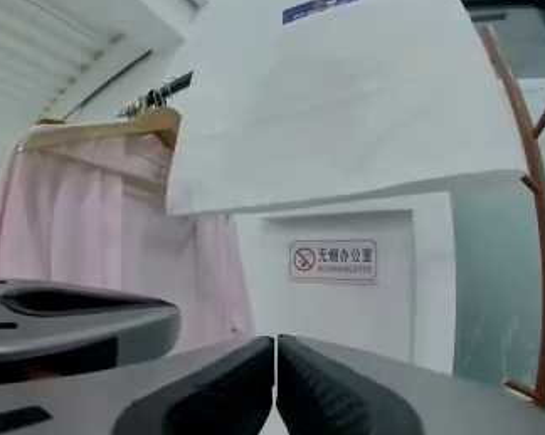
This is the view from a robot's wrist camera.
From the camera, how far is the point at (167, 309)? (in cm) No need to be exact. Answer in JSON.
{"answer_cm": 13}
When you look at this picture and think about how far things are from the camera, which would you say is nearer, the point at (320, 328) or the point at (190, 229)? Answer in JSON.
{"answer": "point at (190, 229)"}
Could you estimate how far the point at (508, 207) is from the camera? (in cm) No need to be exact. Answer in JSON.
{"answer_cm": 73}
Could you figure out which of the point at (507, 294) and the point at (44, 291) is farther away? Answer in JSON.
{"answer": "point at (507, 294)"}
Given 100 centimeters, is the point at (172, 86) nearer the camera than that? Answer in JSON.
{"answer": true}
